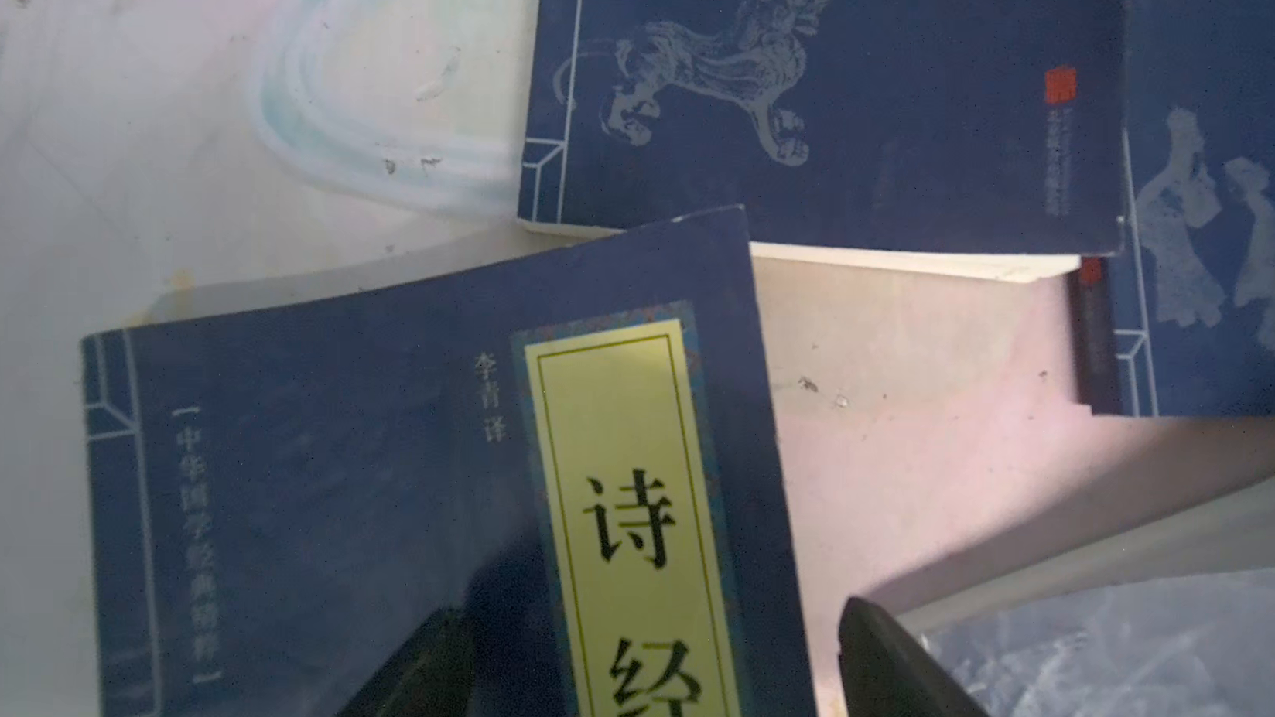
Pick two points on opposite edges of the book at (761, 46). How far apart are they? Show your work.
Real size ≈ 12.6 cm
Edges: (535, 43), (1121, 51)
Size in the image = sqrt((1121 - 535)^2 + (51 - 43)^2) = 586 px
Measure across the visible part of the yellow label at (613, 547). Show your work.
Real size ≈ 2.7 cm
Edges: (555, 556), (712, 533)
Size in the image = sqrt((712 - 555)^2 + (556 - 533)^2) = 159 px
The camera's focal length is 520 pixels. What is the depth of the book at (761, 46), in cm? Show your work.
Depth = focal length * real size / size in the image = 520 * 12.6 / 586 = 11.2 cm
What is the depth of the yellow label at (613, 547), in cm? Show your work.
Depth = focal length * real size / size in the image = 520 * 2.7 / 159 = 8.8 cm
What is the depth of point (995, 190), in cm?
11.1
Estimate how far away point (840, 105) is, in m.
0.116
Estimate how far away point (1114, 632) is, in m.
0.126
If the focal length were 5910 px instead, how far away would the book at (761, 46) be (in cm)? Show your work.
Depth = focal length * real size / size in the image = 5910 * 12.6 / 586 = 127.1 cm
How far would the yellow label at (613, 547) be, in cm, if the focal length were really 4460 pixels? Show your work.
Depth = focal length * real size / size in the image = 4460 * 2.7 / 159 = 75.7 cm
